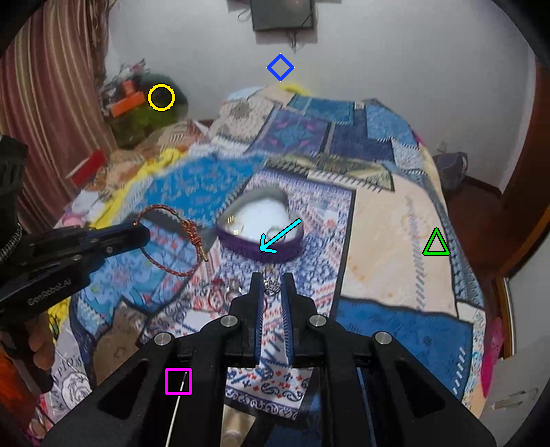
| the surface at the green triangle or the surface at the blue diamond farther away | the surface at the blue diamond |
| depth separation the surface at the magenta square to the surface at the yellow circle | 1.264 m |
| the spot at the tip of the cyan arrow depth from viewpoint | 0.224 m |
